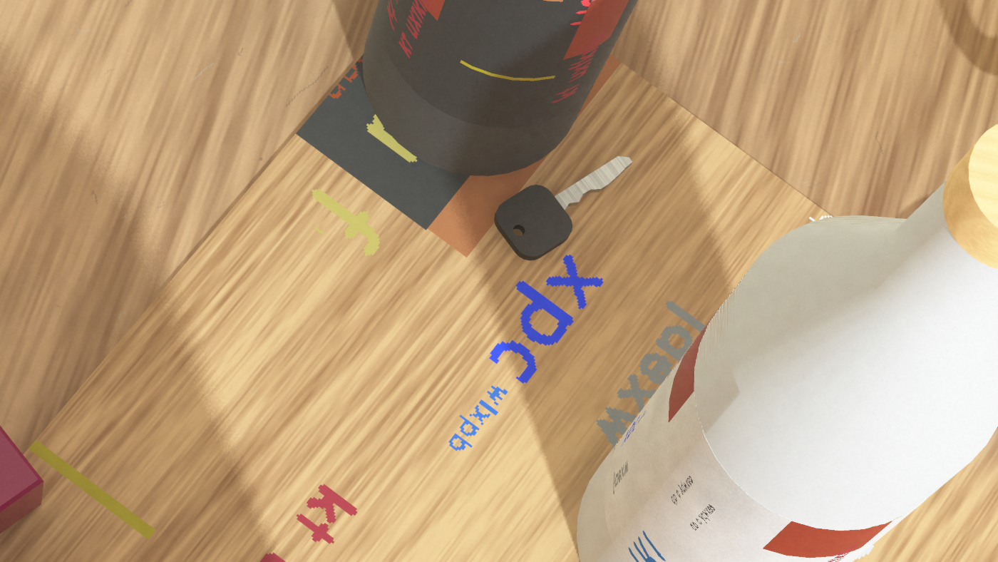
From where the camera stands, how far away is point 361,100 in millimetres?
907

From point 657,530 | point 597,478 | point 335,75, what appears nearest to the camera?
point 657,530

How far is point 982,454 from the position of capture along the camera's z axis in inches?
35.56

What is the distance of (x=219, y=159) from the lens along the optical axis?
2.925 feet

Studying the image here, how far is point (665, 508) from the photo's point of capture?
773 millimetres

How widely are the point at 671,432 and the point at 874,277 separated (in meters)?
0.117

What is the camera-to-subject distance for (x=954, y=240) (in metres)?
0.610

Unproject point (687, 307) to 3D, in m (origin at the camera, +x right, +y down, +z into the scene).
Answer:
(0.063, 0.009, 0.902)

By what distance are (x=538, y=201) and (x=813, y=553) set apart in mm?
201

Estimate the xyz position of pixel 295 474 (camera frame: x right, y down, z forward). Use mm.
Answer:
(-64, 61, 857)

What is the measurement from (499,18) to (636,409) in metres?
0.154

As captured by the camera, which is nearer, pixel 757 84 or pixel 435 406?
pixel 435 406

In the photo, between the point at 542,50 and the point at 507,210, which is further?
the point at 507,210

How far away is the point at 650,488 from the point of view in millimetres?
779

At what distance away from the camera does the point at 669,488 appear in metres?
0.764

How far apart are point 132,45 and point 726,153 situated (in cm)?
20.4

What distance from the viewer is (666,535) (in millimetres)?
782
